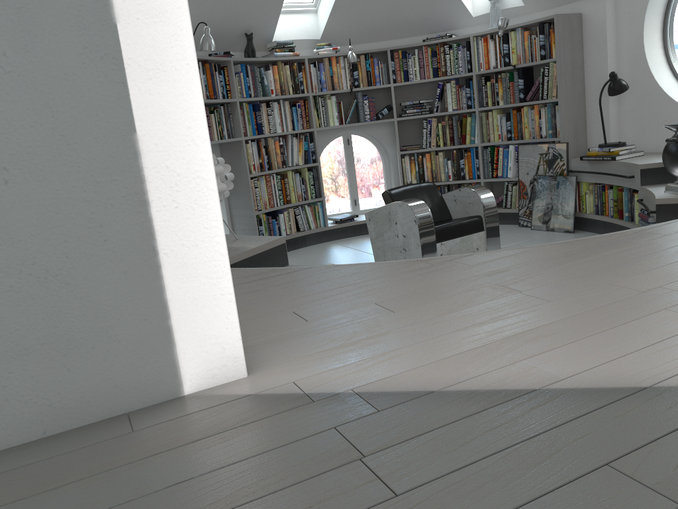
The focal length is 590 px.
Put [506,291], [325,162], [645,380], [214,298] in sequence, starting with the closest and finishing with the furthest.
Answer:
1. [645,380]
2. [214,298]
3. [506,291]
4. [325,162]

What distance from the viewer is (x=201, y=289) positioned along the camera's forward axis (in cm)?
141

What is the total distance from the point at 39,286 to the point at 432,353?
3.05ft

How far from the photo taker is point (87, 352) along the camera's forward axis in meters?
1.32

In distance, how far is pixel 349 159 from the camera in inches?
280

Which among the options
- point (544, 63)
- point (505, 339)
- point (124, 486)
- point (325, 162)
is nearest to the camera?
point (124, 486)

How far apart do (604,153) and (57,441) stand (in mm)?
5097

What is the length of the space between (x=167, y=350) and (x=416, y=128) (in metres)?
5.88

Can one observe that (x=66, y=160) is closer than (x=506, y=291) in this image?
Yes

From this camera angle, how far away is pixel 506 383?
1.28 m

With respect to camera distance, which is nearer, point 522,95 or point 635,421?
point 635,421

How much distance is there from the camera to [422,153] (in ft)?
22.5

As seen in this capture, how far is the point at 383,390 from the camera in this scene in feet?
4.35

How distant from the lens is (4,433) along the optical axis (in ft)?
4.15

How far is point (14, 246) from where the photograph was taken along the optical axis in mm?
1229

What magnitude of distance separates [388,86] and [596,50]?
2.14 m

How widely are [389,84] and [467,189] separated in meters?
2.24

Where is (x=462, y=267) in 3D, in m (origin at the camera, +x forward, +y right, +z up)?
(2.27, 0.48, -0.12)

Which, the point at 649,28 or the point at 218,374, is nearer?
the point at 218,374

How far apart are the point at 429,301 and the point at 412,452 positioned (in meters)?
0.88

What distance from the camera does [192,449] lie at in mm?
1169

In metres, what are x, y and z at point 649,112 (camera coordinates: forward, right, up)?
(5.35, 2.83, 1.13)

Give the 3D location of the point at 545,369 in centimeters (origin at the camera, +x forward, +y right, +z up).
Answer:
(133, 47, -30)
